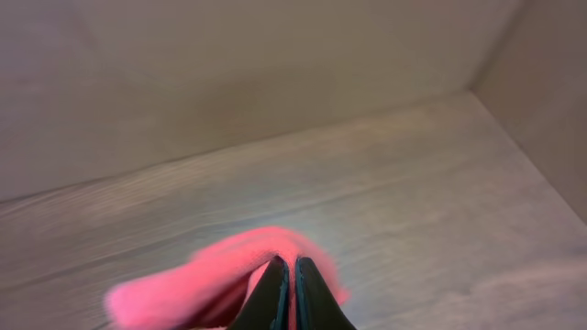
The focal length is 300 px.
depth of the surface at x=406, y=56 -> 0.536 m.
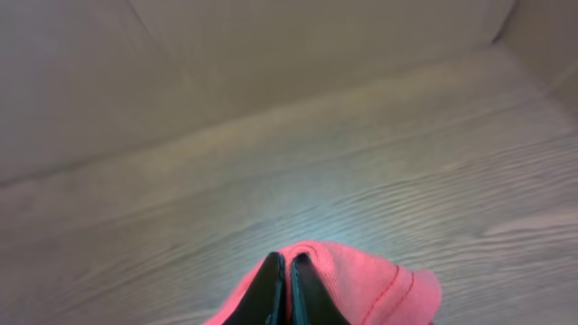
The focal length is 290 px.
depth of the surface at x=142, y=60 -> 0.499 m.
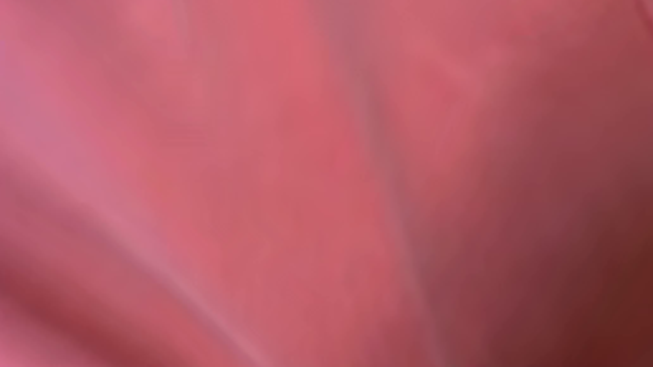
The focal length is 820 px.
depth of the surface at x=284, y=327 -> 0.327 m.
